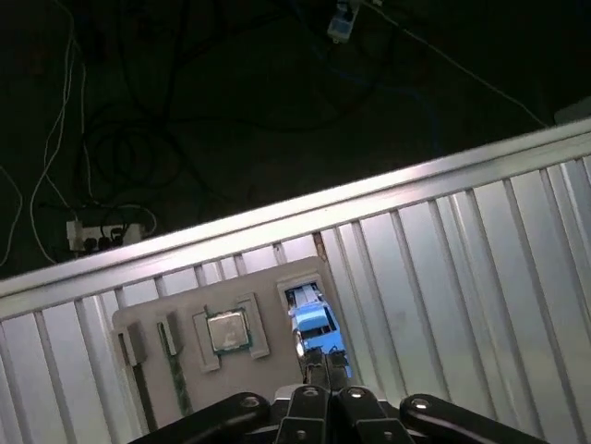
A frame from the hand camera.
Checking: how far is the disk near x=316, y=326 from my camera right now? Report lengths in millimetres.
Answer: Approx. 193 millimetres.
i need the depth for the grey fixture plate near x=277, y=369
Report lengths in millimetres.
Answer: Approx. 340 millimetres.
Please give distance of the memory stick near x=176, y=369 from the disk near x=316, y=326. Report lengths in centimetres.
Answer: Approx. 19.6 centimetres.
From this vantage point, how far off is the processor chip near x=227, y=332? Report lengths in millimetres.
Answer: Approx. 330 millimetres.
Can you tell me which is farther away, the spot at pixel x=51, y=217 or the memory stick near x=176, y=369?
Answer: The spot at pixel x=51, y=217.
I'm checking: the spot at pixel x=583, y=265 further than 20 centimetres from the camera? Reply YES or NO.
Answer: YES.
